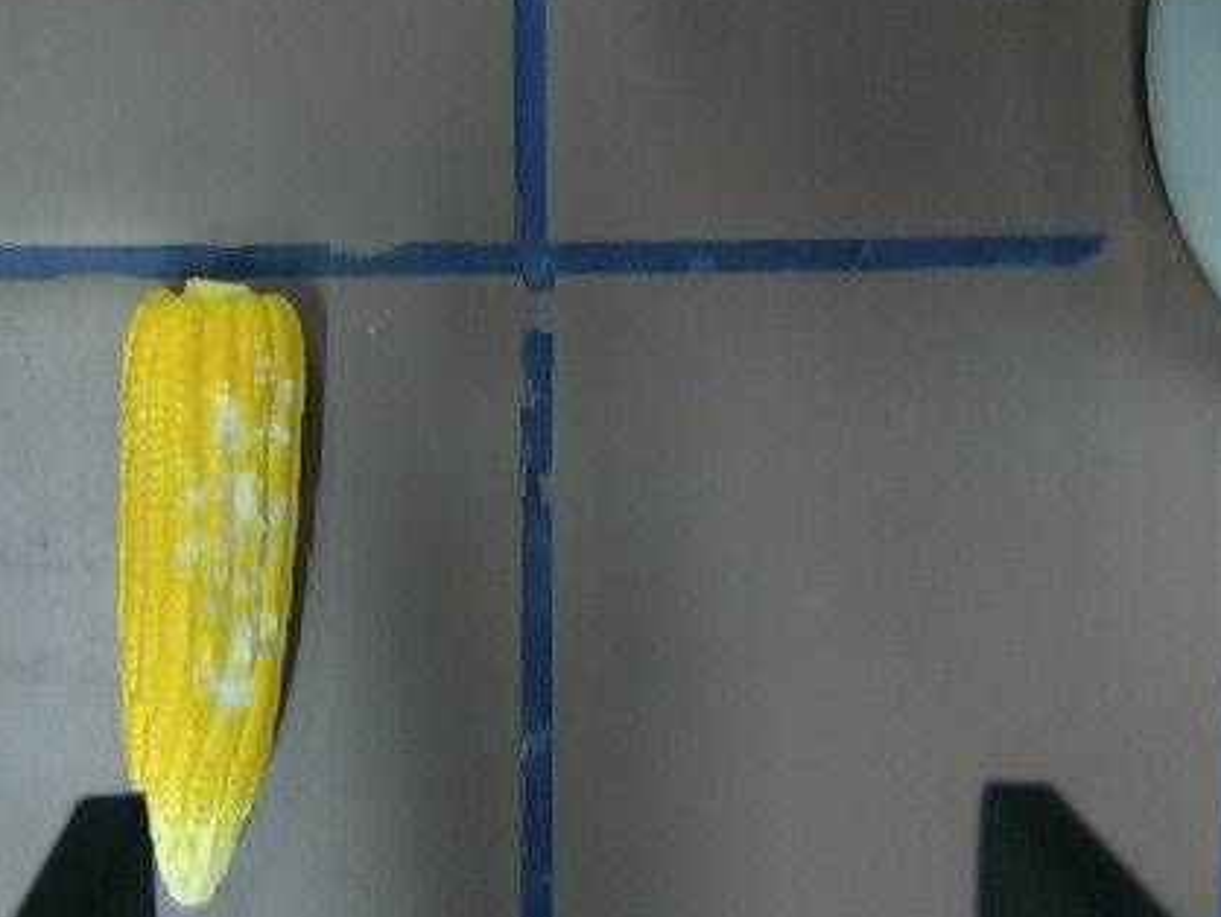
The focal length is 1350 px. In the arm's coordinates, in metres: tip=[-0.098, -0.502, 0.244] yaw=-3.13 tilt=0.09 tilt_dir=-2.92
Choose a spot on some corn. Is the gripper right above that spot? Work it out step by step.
Corn: pixel (211, 348)
Going straight down, the gripper lands at: (415, 449)
Gap right in the image ≈ -0.059 m
Gap up in the image ≈ 0.037 m
Image right, in the arm's axes = (cos(yaw), sin(yaw)) = (cos(-3.13), sin(-3.13)) = (-1.000, -0.012)
Image up, in the arm's axes = (-sin(yaw), cos(yaw)) = (0.012, -1.000)
Move = gap right × image right + gap up × image up = -0.059 × (-1.000, -0.012) + 0.037 × (0.012, -1.000) = (0.059, -0.036) m
Target = tip + move = (-0.098, -0.502) + (0.059, -0.036) = (-0.039, -0.538) m
Length of the move = √(0.059² + (-0.036)²) = 0.069 m
Lined up (within 0.02 m)? 0.069 ≥ 0.02, so no
